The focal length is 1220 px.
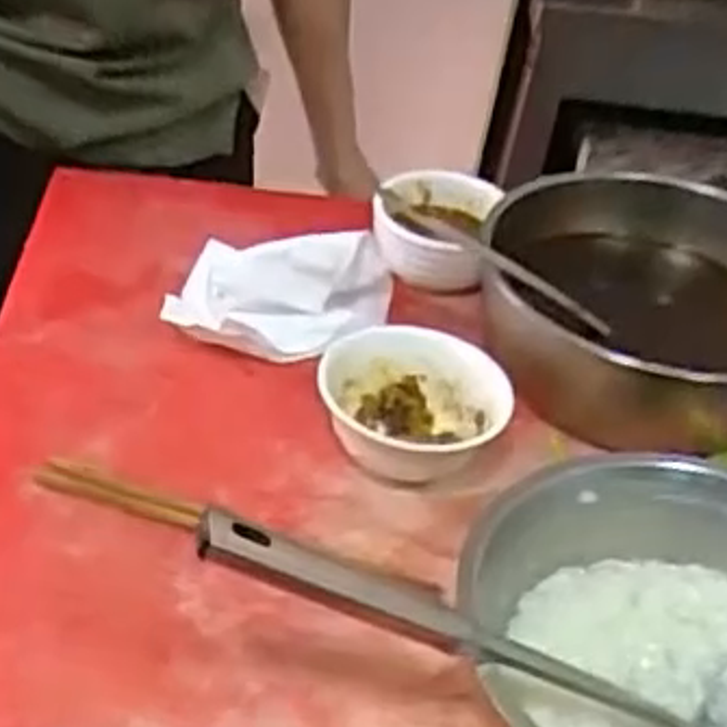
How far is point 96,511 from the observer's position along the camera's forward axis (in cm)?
66.1

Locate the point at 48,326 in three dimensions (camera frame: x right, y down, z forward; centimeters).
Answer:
(-20.4, -2.4, 77.6)

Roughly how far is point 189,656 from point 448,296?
0.36 meters

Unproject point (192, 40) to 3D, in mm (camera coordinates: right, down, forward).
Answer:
(-128, -240, 911)

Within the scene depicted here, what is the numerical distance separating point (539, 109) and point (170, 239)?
101.4 cm

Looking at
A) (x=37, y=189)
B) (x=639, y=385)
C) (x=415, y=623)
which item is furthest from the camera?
(x=37, y=189)

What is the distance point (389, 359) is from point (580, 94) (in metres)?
1.09

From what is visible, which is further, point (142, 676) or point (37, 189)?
point (37, 189)

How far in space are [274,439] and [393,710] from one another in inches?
7.33

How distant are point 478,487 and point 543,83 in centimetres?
114.2

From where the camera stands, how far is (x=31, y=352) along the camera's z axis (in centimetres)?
75.9

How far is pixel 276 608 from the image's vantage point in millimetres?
620

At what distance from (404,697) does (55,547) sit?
0.660 feet

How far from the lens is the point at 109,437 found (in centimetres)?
70.7

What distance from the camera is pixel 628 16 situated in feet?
5.37

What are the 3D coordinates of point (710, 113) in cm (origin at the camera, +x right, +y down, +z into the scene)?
(46.8, -33.8, 175.3)

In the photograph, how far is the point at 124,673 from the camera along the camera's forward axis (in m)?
0.58

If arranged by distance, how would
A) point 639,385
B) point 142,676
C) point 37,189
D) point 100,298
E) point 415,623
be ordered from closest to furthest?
point 415,623, point 142,676, point 639,385, point 100,298, point 37,189

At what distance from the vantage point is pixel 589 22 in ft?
5.36

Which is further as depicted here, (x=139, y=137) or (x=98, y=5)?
(x=139, y=137)

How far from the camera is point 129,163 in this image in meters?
0.96

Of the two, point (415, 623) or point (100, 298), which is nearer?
point (415, 623)

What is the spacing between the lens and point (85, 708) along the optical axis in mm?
559
